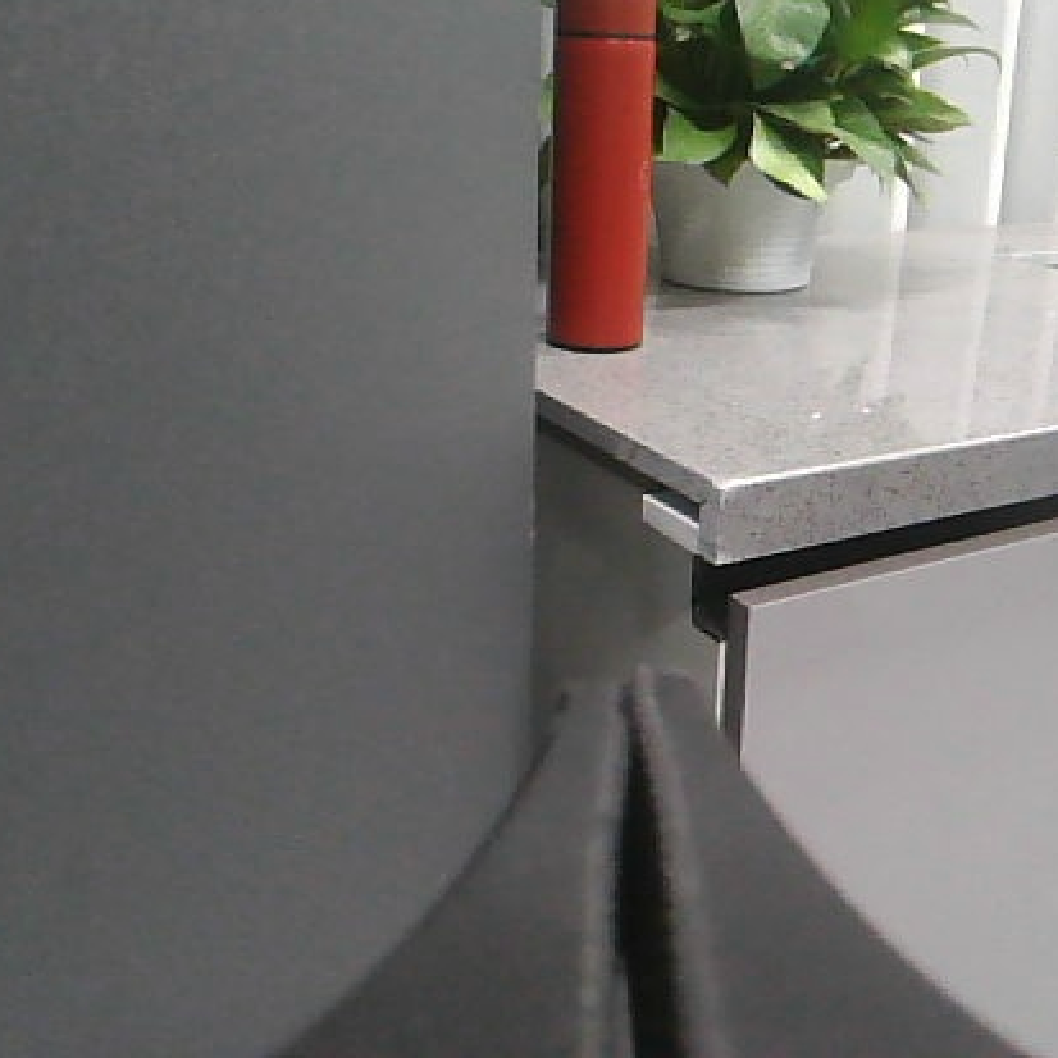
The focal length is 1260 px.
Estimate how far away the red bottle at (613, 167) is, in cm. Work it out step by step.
Actual span ≈ 6.6 cm
Edges: (554, 166), (648, 169)
Span in the image = sqrt((648 - 554)^2 + (169 - 166)^2) = 94 px
Depth = focal length * actual span / span in the image = 1260 * 6.6 / 94 = 88.5 cm
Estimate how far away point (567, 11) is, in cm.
84.1
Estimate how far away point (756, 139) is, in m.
0.979
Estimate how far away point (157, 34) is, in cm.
37.2
